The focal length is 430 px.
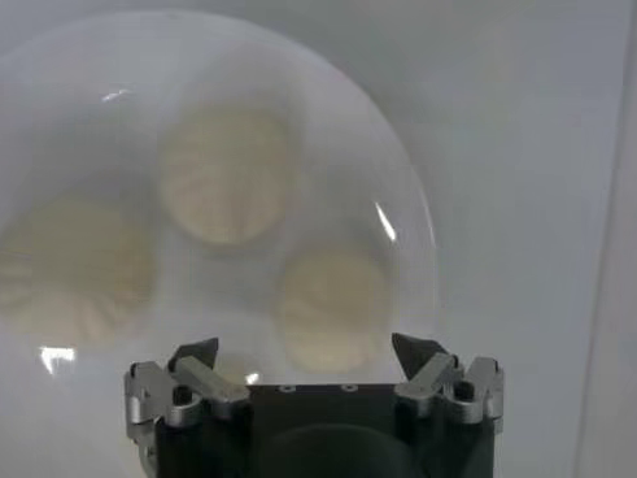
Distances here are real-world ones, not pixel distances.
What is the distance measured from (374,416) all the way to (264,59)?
0.207 metres

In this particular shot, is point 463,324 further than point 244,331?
Yes

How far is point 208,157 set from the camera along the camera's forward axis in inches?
10.01

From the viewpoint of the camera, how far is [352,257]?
11.37 inches

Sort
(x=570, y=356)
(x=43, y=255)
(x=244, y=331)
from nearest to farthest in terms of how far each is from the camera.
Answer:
(x=43, y=255)
(x=244, y=331)
(x=570, y=356)

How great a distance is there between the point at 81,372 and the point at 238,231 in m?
0.121

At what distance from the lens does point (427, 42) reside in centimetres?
31.2

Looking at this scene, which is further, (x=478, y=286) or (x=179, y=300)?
(x=478, y=286)

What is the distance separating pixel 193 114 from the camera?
24.9 cm

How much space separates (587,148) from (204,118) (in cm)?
31.1

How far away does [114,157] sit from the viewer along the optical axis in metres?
0.235

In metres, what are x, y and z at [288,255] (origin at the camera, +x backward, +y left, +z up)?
(-0.275, 0.020, -0.010)

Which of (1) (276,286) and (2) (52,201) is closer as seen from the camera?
(2) (52,201)

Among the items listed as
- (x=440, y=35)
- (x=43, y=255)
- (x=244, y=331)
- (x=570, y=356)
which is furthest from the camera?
(x=570, y=356)

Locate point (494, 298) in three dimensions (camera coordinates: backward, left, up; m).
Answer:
(-0.337, -0.135, -0.046)

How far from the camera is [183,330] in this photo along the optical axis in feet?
0.829

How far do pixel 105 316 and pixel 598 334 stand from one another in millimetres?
389

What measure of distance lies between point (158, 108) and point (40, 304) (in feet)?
0.420

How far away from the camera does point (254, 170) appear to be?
26.5 centimetres

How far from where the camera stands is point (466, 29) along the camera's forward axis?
323 millimetres

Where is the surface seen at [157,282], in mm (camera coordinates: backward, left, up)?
(-246, 96, -26)

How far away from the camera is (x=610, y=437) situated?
1.268 ft

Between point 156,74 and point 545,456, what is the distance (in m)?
0.410
